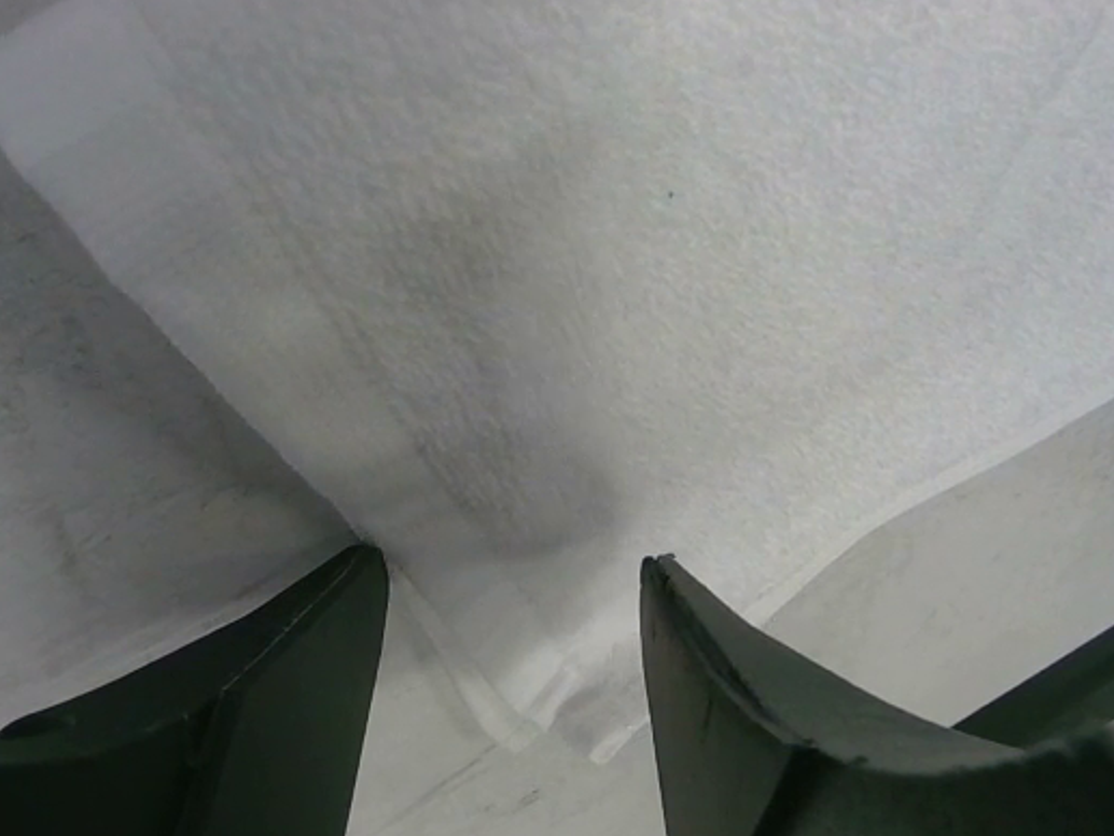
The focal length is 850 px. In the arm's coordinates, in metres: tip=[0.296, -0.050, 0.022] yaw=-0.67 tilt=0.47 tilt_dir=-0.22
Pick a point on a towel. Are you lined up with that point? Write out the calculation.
Towel: at (591, 259)
Where the gripper would land: (492, 543)
Gap right in the picture ≈ 0.017 m
Gap up in the picture ≈ 0.052 m
Picture right, in the arm's axes = (cos(yaw), sin(yaw)) = (cos(-0.67), sin(-0.67)) = (0.784, -0.621)
Picture up, in the arm's axes = (-sin(yaw), cos(yaw)) = (0.621, 0.784)
Move = gap right * picture right + gap up * picture up = 0.017 * (0.784, -0.621) + 0.052 * (0.621, 0.784) = (0.046, 0.030) m
New position = tip + move = (0.296, -0.050) + (0.046, 0.030) = (0.342, -0.020) m
Length of the move = sqrt(0.046^2 + 0.030^2) = 0.055 m
Lined up (within 0.02 m)? 0.055 >= 0.02, so no
